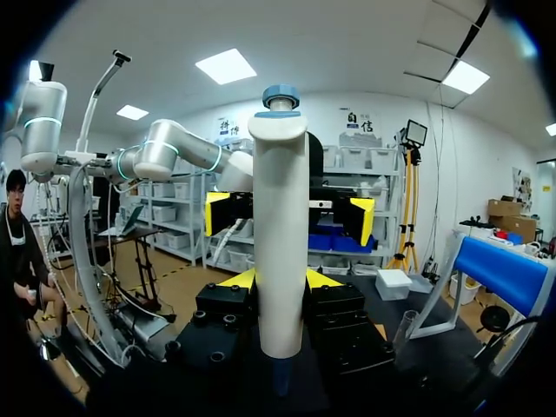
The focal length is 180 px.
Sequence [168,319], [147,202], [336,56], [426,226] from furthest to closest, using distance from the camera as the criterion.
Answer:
[147,202] > [426,226] > [336,56] > [168,319]

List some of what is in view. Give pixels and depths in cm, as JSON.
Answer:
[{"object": "pipette", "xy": [281, 234], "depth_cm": 7.5}]

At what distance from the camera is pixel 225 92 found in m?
2.41

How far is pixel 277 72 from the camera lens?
1926 mm

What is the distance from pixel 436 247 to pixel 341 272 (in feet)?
5.21

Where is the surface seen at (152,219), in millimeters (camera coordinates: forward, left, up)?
(2704, 2335, -292)

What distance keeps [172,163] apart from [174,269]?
2251 millimetres

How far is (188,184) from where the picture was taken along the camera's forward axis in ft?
7.80

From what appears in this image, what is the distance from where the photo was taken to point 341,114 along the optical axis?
2.24 m

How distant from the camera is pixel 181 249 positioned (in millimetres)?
2581

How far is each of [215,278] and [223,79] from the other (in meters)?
2.62

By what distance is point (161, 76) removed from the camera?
1652 millimetres

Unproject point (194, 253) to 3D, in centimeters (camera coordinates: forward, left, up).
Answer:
(236.9, 126.8, -72.4)

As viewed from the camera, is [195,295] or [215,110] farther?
[215,110]

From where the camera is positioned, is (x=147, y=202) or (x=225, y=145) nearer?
(x=225, y=145)

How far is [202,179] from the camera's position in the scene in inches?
90.23

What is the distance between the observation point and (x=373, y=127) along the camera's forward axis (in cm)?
212.0

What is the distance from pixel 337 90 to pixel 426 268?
2881 mm
